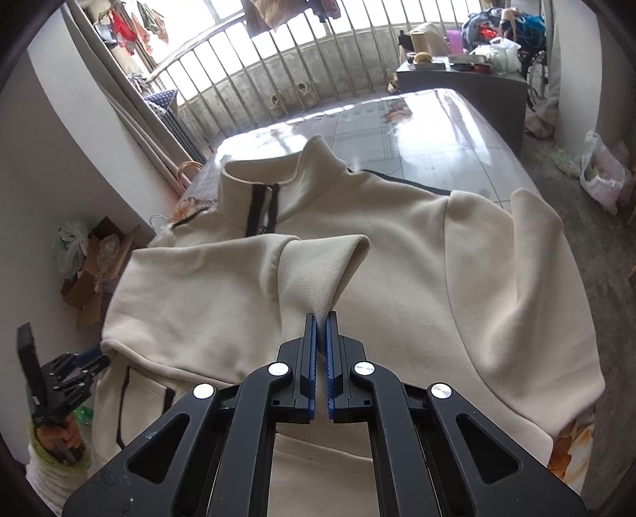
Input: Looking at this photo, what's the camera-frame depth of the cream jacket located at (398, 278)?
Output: 17.8 cm.
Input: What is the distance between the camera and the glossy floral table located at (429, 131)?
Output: 28.6 cm.
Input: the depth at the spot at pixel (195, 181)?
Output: 44.4 cm.
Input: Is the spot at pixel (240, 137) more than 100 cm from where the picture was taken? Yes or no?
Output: No.
